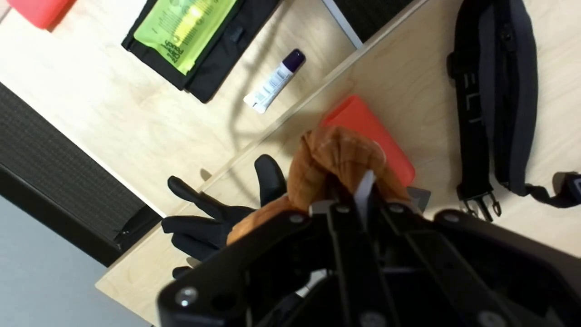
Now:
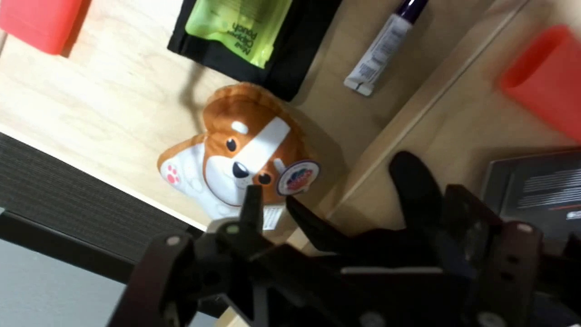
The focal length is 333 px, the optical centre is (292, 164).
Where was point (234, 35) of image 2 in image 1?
[165, 47]
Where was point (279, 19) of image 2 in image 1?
[201, 45]
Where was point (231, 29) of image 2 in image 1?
[164, 43]
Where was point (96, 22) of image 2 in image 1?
[77, 14]
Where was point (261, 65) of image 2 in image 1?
[184, 72]
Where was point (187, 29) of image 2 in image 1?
[134, 35]
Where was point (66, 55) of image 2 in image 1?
[50, 31]
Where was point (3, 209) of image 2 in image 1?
out of view
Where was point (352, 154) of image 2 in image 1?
hidden
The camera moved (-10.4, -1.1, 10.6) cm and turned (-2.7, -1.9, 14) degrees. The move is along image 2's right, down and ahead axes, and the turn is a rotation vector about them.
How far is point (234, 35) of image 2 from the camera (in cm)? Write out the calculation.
In image 1: (165, 47)
Lens distortion: small
With the camera's turn undone = (165, 47) rotated by (2.7, 1.9, -14) degrees = (149, 64)
Disparity in x = 149 − 234 = -85 px
Pixels from centre = 149 − 292 = -143 px
Depth = (focal length × move right − pixels from centre × move ahead) / disparity = (333 × (-10.4) − (-143) × 10.6) / (-85) = (-3463.2 − (-1515.8)) / (-85) = -1947.4 / (-85) = 22.9 cm
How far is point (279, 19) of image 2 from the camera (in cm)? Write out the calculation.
In image 1: (201, 45)
Lens distortion: small
With the camera's turn undone = (201, 45) rotated by (2.7, 1.9, -14) degrees = (183, 53)
Disparity in x = 183 − 279 = -96 px
Pixels from centre = 183 − 292 = -109 px
Depth = (focal length × move right − pixels from centre × move ahead) / disparity = (333 × (-10.4) − (-109) × 10.6) / (-96) = (-3463.2 − (-1155.4)) / (-96) = -2307.8 / (-96) = 24.0 cm
